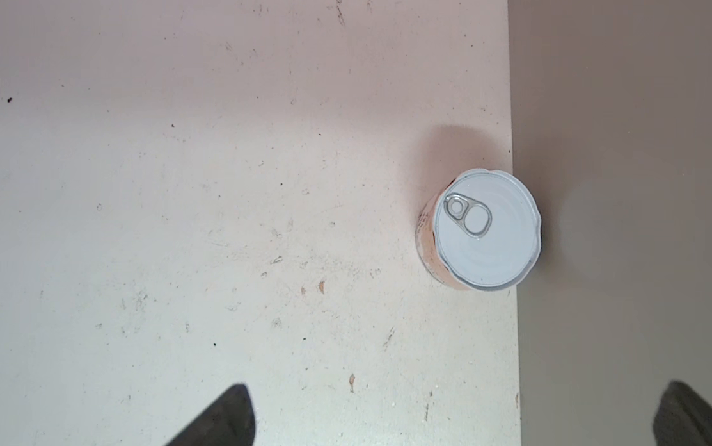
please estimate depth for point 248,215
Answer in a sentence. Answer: The distance from the camera to point 248,215 is 12.8 inches.
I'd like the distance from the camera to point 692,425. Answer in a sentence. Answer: From the viewpoint of this photo, point 692,425 is 2.9 inches away.
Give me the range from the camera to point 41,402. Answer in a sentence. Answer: From the viewpoint of this photo, point 41,402 is 12.3 inches away.
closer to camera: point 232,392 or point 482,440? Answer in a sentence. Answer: Between point 232,392 and point 482,440, the one closer to the camera is point 232,392.
